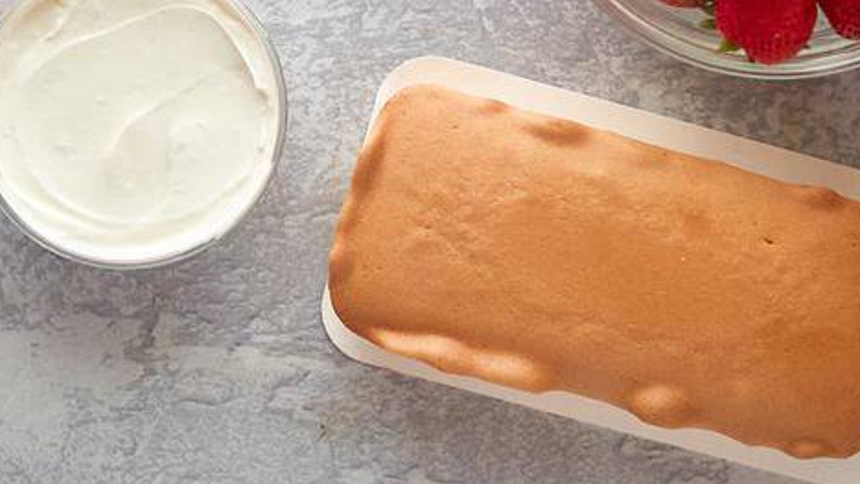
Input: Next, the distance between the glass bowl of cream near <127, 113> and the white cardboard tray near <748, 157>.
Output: about 8.6 in
